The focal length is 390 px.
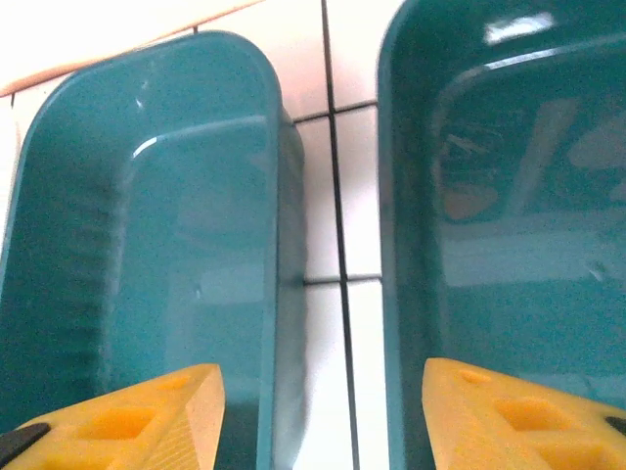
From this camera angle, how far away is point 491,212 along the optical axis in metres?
0.186

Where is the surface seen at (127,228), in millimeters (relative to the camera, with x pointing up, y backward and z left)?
(7, -264, 127)

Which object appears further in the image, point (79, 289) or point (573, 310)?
point (79, 289)

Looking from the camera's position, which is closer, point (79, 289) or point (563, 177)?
point (563, 177)

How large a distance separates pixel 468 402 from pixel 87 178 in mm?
281

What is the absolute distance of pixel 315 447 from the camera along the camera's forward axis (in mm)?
196

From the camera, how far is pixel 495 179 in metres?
0.187

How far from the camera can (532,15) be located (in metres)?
0.167

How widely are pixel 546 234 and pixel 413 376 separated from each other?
90 millimetres

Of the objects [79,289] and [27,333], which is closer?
[27,333]

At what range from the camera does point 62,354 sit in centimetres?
24.0

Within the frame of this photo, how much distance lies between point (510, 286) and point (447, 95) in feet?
0.334

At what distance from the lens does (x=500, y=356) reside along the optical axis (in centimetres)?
17.3

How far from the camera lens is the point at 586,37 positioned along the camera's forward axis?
0.171 metres

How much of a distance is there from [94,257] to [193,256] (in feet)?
0.263

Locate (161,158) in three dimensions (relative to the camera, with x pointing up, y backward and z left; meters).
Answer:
(0.056, -0.265, 0.104)

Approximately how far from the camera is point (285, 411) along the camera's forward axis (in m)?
0.167

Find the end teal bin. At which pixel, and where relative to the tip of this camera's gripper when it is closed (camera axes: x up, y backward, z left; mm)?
(509,196), offset (55, -91, -92)
